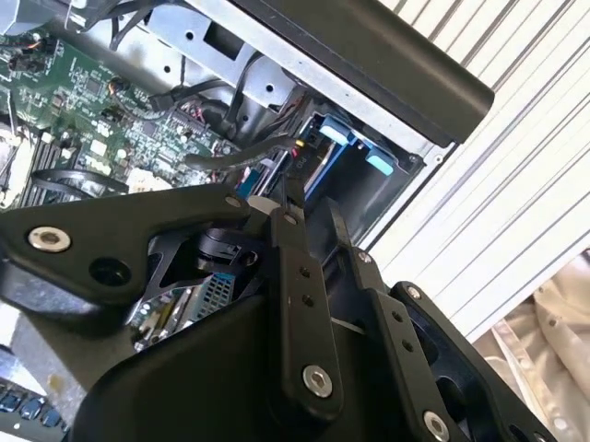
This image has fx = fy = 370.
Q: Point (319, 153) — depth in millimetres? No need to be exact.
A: approximately 218 millimetres
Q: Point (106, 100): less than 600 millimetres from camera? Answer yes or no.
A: yes
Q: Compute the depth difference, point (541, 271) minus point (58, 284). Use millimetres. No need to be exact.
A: approximately 366 millimetres
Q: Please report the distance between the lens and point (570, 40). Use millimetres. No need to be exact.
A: approximately 316 millimetres
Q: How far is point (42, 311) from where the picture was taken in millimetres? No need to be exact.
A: approximately 63 millimetres
